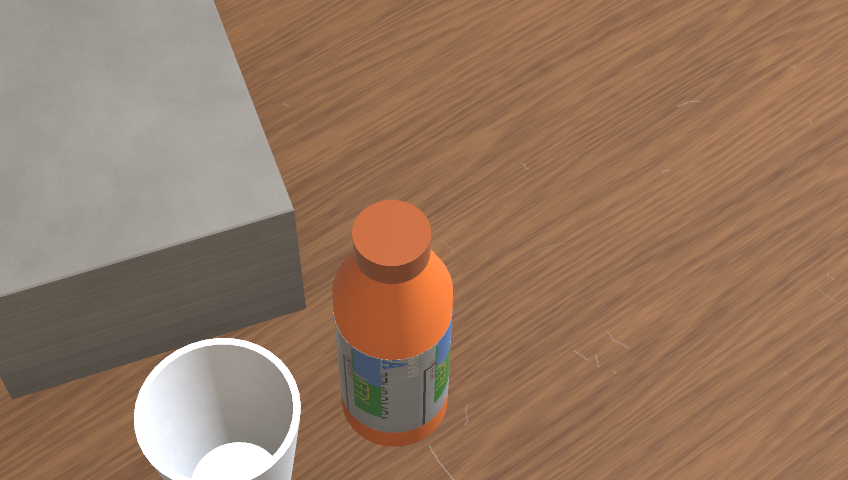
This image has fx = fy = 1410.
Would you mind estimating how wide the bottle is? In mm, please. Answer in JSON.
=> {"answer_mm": 47}
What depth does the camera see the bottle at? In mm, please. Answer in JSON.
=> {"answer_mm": 553}
